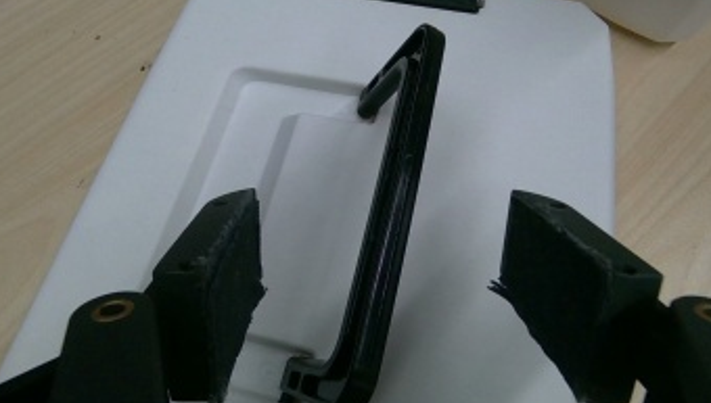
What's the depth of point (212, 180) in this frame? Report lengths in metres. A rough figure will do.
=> approx. 0.16 m
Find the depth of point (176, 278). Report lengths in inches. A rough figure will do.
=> approx. 3 in
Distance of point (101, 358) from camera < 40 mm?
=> nope
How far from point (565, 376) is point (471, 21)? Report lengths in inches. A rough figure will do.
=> approx. 6 in
